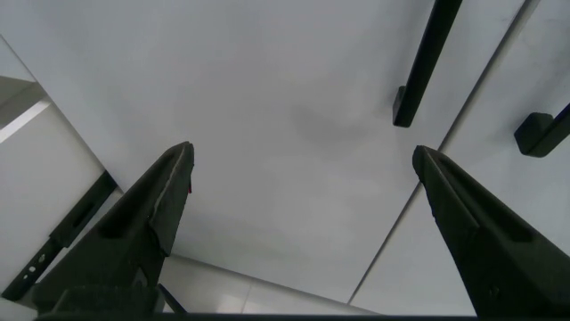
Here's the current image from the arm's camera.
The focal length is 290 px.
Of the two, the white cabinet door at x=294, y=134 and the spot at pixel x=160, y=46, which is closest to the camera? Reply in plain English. The spot at pixel x=160, y=46 is nearer.
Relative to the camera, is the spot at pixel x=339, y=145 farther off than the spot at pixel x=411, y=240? No.
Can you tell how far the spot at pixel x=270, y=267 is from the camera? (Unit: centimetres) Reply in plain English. Roughly 54.7 cm.
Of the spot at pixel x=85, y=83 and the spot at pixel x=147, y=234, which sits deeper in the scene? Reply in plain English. It would be the spot at pixel x=85, y=83.
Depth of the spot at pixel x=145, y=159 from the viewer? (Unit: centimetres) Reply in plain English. Roughly 37.3 cm.
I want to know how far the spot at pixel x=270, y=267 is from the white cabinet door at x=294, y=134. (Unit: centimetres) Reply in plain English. 36.2 cm or so.
